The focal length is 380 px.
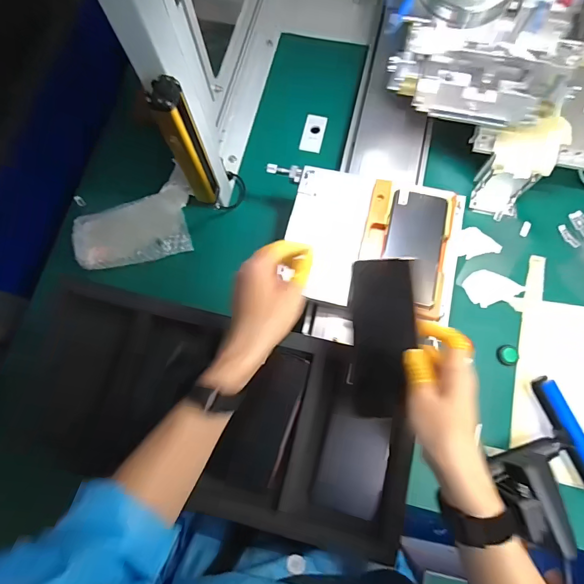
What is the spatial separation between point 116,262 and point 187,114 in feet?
1.123

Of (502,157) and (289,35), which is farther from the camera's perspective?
(289,35)

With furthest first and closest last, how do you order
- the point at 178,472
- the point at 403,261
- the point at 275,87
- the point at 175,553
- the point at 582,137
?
1. the point at 275,87
2. the point at 582,137
3. the point at 175,553
4. the point at 403,261
5. the point at 178,472

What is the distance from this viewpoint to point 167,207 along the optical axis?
66.5 centimetres

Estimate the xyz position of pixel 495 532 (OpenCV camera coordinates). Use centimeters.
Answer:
(15.5, 18.3, 29.0)

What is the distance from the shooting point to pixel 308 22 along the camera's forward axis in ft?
2.448

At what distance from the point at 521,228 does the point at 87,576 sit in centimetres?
70.7

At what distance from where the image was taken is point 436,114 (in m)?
0.509

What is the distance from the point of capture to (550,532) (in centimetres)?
28.5

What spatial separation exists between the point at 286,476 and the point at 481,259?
0.459m

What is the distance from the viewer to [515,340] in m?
0.596

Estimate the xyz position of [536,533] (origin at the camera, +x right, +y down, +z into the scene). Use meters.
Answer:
(0.184, 0.181, 0.286)

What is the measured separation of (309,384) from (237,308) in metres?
0.161

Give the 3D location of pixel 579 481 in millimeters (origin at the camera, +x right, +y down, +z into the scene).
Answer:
(403, 266, 535)

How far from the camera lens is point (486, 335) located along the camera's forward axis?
0.603 meters

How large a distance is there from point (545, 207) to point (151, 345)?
0.662 metres

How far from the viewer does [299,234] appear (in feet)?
1.776

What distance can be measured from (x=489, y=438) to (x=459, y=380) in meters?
0.321

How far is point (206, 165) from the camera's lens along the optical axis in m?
0.482

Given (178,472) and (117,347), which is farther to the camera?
(117,347)

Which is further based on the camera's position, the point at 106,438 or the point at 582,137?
the point at 582,137

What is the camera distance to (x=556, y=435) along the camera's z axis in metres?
0.537

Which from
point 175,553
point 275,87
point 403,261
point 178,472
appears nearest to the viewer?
point 178,472
